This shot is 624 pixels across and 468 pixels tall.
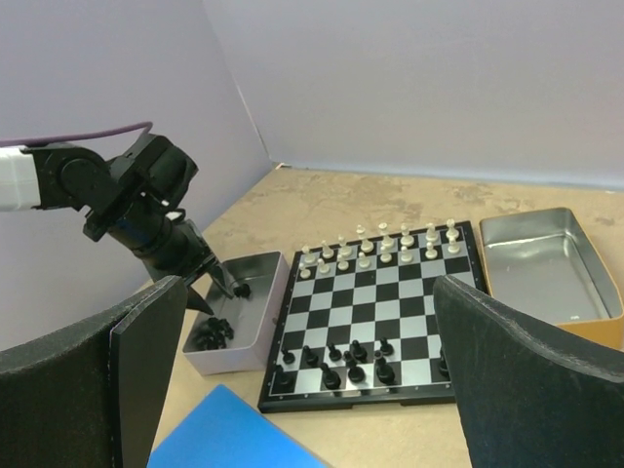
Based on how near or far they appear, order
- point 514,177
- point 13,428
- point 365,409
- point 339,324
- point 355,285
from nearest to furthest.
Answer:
point 13,428, point 365,409, point 339,324, point 355,285, point 514,177

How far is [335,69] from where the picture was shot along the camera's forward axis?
0.78m

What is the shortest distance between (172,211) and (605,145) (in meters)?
0.60

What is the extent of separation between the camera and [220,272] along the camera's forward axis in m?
0.55

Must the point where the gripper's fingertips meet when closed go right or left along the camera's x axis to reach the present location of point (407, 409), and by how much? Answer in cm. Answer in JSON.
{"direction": "right", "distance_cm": 10.3}

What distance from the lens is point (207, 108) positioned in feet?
3.02

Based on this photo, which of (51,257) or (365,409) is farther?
(51,257)

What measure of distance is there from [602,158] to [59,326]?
921mm

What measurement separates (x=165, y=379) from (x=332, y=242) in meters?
0.60

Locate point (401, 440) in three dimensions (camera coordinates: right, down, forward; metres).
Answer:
(0.091, 0.210, 0.425)

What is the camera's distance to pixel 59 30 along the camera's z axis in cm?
69.1

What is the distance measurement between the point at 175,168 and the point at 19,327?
464 millimetres

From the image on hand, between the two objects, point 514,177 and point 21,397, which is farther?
point 514,177

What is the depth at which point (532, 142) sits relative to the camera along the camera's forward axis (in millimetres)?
650

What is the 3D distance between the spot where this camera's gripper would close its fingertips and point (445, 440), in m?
0.35

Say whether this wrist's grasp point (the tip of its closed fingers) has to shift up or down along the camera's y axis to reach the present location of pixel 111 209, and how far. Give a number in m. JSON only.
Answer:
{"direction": "up", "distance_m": 0.044}

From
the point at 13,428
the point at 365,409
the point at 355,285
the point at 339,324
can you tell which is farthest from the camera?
the point at 355,285

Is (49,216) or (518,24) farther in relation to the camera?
(49,216)

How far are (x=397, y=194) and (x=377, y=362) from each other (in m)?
0.39

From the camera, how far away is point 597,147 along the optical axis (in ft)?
1.97

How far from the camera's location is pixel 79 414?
8.1cm

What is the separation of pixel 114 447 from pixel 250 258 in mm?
603

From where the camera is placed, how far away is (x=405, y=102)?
740 millimetres

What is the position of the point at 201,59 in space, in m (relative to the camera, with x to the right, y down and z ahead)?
(-0.233, -0.366, 0.894)

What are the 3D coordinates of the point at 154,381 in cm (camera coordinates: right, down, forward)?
(-4.5, 4.2, 12.0)

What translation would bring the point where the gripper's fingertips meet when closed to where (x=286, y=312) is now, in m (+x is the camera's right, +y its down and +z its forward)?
(-0.036, 0.095, 0.457)

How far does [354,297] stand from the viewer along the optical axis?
22.88 inches
